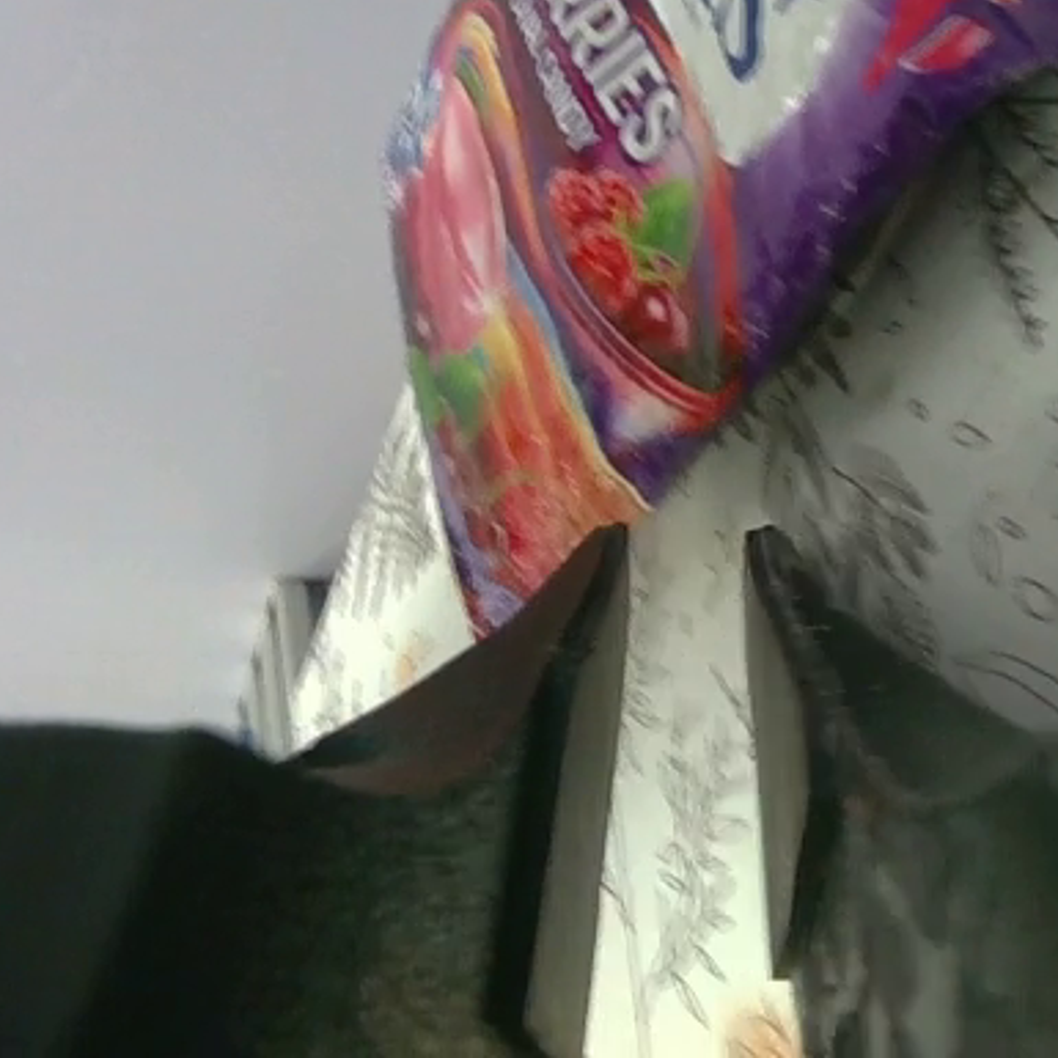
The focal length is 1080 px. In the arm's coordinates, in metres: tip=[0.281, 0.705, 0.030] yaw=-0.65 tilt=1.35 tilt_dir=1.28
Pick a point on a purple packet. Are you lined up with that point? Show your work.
Purple packet: at (732, 6)
Going straight down, the gripper lands at: (734, 549)
Error right in the picture ≈ 0.033 m
Error up in the picture ≈ 0.061 m
Picture right, in the arm's axes = (cos(yaw), sin(yaw)) = (cos(-0.65), sin(-0.65)) = (0.796, -0.605)
Picture up, in the arm's axes = (-sin(yaw), cos(yaw)) = (0.605, 0.796)
Move = error right * picture right + error up * picture up = 0.033 * (0.796, -0.605) + 0.061 * (0.605, 0.796) = (0.063, 0.029) m
New position = tip + move = (0.281, 0.705) + (0.063, 0.029) = (0.344, 0.734) m
Distance to move = sqrt(0.063^2 + 0.029^2) = 0.069 m
Lined up (within 0.02 m)? 0.069 >= 0.02, so no
